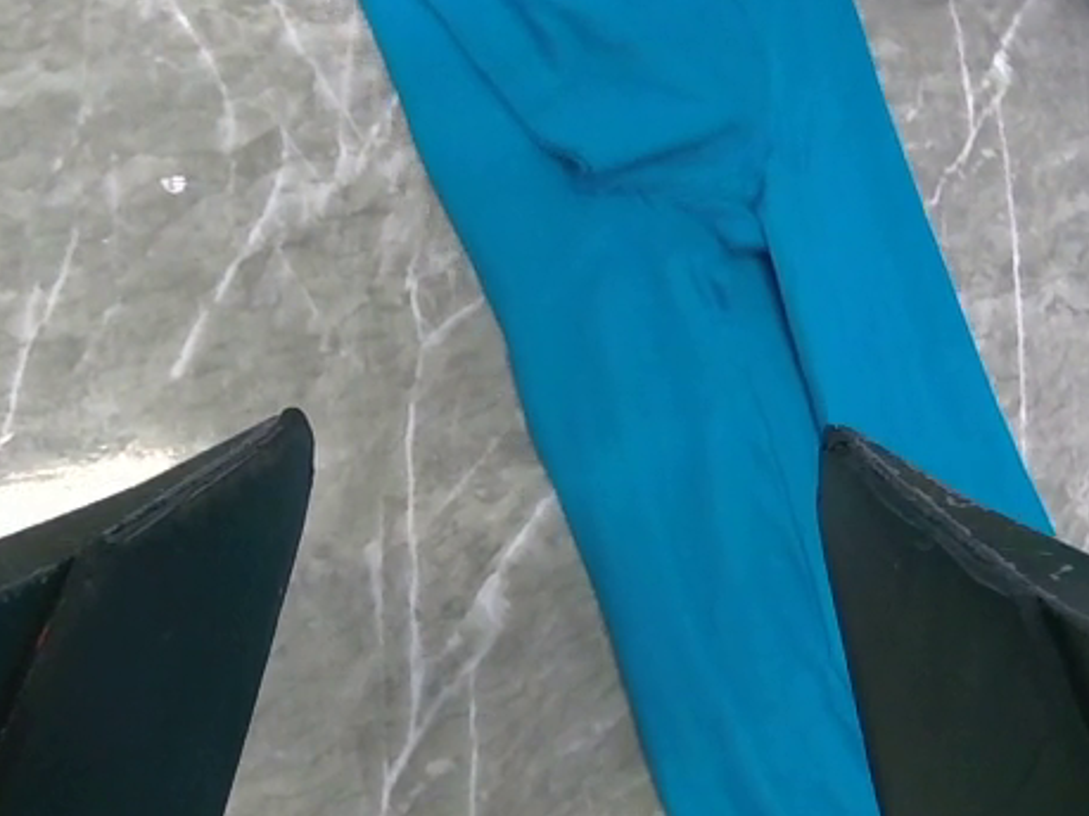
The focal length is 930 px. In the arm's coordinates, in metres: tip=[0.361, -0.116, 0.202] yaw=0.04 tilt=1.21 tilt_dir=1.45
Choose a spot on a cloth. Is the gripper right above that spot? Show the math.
Cloth: at (629, 60)
Going straight down, the gripper lands at: (371, 531)
Error right in the image ≈ 0.087 m
Error up in the image ≈ 0.194 m
Image right, in the arm's axes = (cos(yaw), sin(yaw)) = (cos(0.04), sin(0.04)) = (0.999, 0.040)
Image up, in the arm's axes = (-sin(yaw), cos(yaw)) = (-0.040, 0.999)
Move = error right × image right + error up × image up = 0.087 × (0.999, 0.040) + 0.194 × (-0.040, 0.999) = (0.079, 0.197) m
Target = tip + move = (0.361, -0.116) + (0.079, 0.197) = (0.440, 0.081) m
Length of the move = √(0.079² + 0.197²) = 0.212 m
Lined up (within 0.02 m)? 0.212 ≥ 0.02, so no
